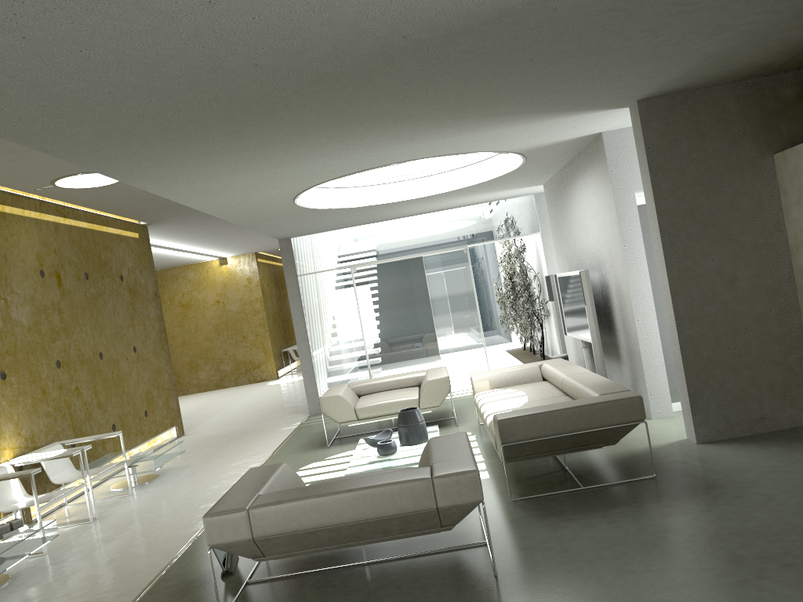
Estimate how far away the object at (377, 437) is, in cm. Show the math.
Edge pixels: (365, 441), (392, 431)
Physical size ≈ 26.8 cm
Size in pixels = √((392 - 365)² + (441 - 431)²) = 29 px
Focal length ≈ 700 px
Depth = focal length · physical size / size in pixels = 700 · 26.8 / 29 = 646.9 cm
